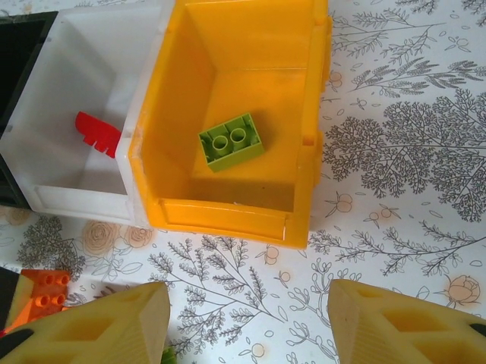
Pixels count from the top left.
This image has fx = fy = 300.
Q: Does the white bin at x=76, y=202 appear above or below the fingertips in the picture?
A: above
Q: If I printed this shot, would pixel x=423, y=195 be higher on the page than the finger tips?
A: yes
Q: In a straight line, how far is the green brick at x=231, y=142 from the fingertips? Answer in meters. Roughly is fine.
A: 0.17
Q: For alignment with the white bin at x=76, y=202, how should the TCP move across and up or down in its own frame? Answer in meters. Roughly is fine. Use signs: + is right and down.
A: -0.14, 0.05
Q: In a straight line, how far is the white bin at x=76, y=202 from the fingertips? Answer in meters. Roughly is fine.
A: 0.21
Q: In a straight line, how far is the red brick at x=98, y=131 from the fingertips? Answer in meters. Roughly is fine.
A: 0.24
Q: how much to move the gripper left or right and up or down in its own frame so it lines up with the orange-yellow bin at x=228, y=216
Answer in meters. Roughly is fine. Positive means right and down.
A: -0.01, 0.04
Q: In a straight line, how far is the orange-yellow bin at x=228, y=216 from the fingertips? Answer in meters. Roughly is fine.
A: 0.11
